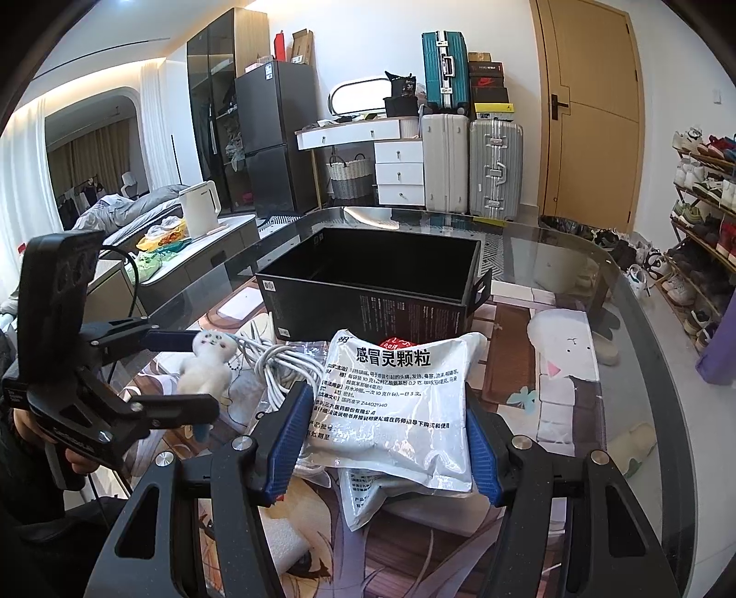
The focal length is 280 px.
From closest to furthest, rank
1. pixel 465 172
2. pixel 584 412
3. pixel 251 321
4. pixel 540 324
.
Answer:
1. pixel 584 412
2. pixel 540 324
3. pixel 251 321
4. pixel 465 172

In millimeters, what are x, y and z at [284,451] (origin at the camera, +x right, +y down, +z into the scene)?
(-31, 43, 80)

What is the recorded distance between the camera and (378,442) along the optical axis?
0.101m

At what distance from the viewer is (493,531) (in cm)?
11.8

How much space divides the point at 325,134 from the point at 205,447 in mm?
2162

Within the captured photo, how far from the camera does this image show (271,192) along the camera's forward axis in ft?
7.094

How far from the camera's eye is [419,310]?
18.4cm

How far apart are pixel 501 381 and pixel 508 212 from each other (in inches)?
69.88

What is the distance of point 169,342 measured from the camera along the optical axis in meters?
0.184

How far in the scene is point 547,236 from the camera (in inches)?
19.16

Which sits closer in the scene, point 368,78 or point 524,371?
point 524,371

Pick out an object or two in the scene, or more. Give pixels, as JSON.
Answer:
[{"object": "ceiling light strip", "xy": [94, 80]}, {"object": "glass tabletop", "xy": [574, 257]}]

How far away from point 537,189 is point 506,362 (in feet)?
7.490

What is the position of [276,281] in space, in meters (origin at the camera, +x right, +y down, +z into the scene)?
(-0.087, -0.030, 0.220)

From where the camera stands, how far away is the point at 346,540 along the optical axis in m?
0.123

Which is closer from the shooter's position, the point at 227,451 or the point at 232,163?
the point at 227,451

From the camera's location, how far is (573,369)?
209 mm

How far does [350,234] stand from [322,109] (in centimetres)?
247.6
